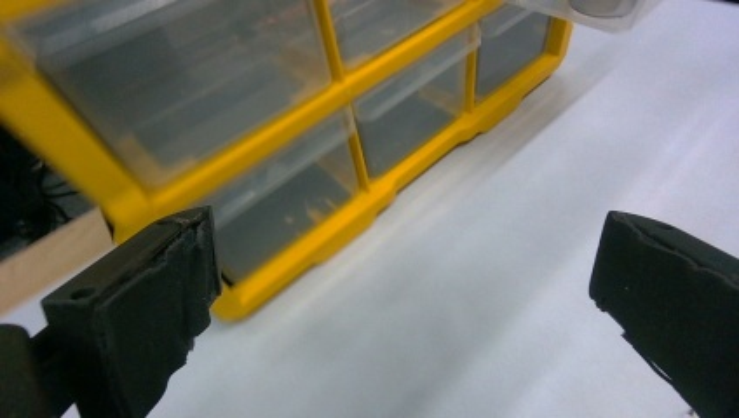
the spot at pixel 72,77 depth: 14.1 cm
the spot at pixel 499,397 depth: 21.2 cm
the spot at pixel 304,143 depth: 21.7 cm
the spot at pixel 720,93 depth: 33.5 cm
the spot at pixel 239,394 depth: 23.6 cm
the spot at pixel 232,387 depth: 23.9 cm
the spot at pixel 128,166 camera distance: 16.8 cm
